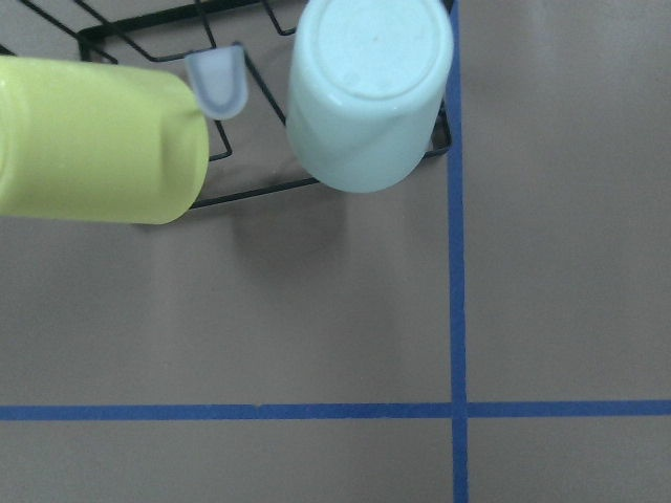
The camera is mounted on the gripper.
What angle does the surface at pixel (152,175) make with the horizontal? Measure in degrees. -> 63°
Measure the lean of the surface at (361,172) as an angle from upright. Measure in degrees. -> 17°
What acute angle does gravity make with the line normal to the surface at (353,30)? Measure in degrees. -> 4°
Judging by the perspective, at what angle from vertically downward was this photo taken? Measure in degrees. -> 3°
